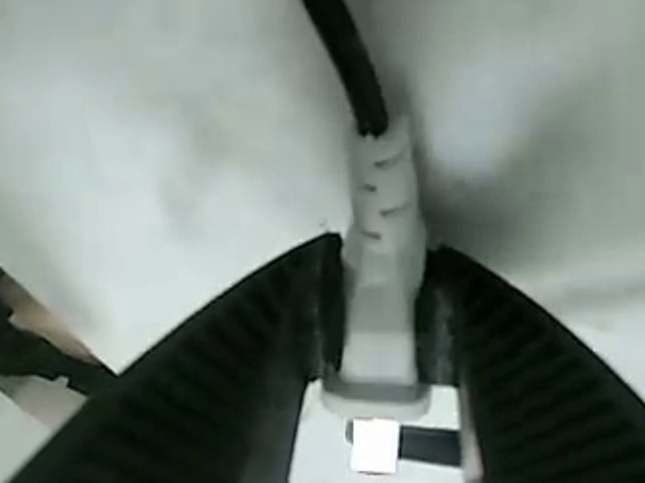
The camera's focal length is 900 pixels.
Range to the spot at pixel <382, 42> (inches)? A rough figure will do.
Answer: 4 in
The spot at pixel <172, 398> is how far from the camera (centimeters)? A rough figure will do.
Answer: 10 cm
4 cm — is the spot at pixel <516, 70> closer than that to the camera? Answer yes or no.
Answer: No
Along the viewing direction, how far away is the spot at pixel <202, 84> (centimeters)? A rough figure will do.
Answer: 12 cm
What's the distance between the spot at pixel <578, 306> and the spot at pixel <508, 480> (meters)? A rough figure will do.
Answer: 0.03 m
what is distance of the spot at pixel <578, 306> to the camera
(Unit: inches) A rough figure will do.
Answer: 4 in
